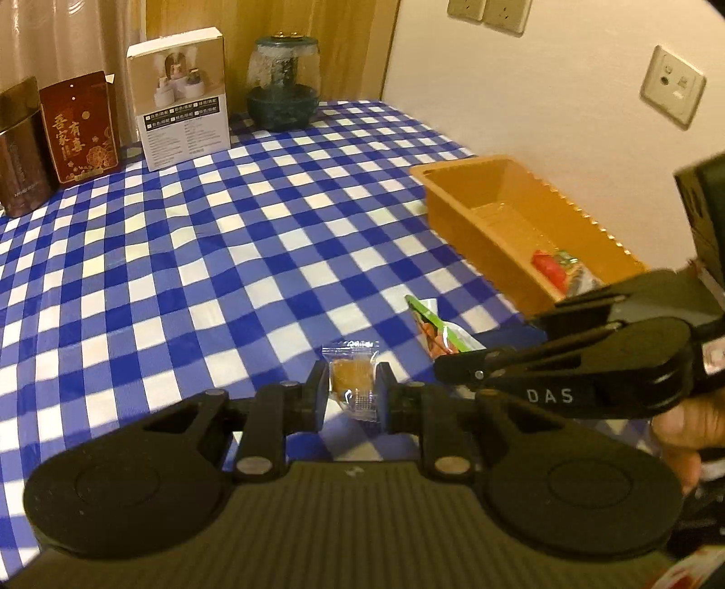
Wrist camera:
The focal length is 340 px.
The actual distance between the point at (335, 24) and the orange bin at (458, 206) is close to 49.8 cm.
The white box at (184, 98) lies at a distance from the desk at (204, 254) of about 24.1 cm.
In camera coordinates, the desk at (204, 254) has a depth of 31.2 cm.
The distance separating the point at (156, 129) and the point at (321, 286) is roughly 33.1 cm.
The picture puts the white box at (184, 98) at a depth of 36.2 cm.
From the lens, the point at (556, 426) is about 6.8 cm away.
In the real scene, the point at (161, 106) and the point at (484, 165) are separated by 43.9 cm, point to point.
